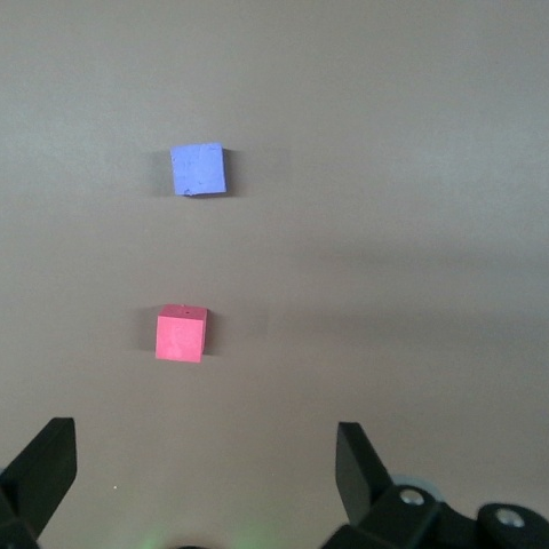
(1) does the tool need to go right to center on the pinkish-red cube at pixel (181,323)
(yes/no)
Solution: No.
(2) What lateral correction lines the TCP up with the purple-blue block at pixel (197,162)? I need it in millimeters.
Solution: Left 36 mm.
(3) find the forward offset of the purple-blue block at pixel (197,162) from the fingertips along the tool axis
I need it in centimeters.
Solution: 38.9 cm.
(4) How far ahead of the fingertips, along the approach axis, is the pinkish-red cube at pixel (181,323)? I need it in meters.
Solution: 0.411 m.
